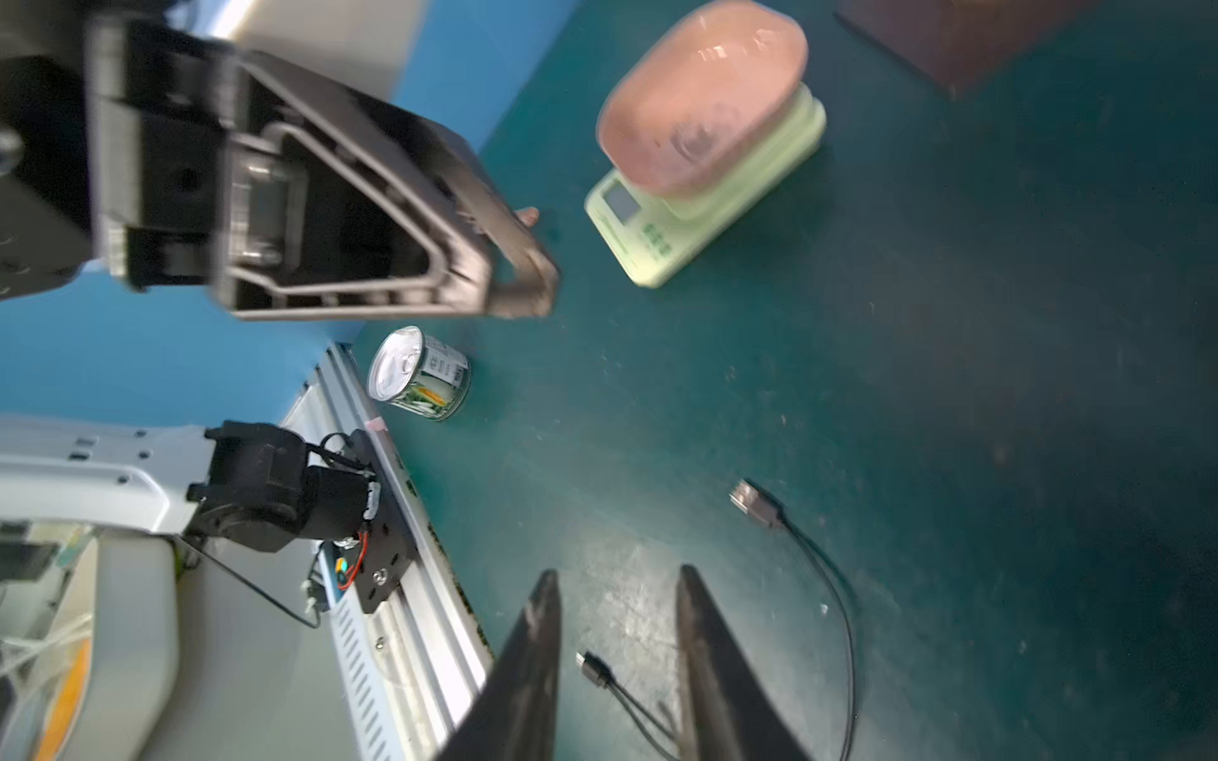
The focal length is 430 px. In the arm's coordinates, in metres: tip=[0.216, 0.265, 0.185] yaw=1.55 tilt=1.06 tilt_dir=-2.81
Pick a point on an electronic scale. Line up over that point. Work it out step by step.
Electronic scale: at (674, 229)
Spot straight below the gripper: (782, 607)
Offset right in the image ≈ -0.035 m
Offset up in the image ≈ 0.252 m
Image right, in the arm's axes = (cos(yaw), sin(yaw)) = (cos(1.55), sin(1.55)) = (0.021, 1.000)
Image up, in the arm's axes = (-sin(yaw), cos(yaw)) = (-1.000, 0.021)
Move = offset right · image right + offset up · image up = -0.035 · (0.021, 1.000) + 0.252 · (-1.000, 0.021) = (-0.253, -0.030) m
Target = tip + move = (0.216, 0.265) + (-0.253, -0.030) = (-0.037, 0.235) m
Length of the move = √((-0.253)² + (-0.030)²) = 0.255 m
Lined up to begin with (within 0.02 m)? 0.255 ≥ 0.02, so no
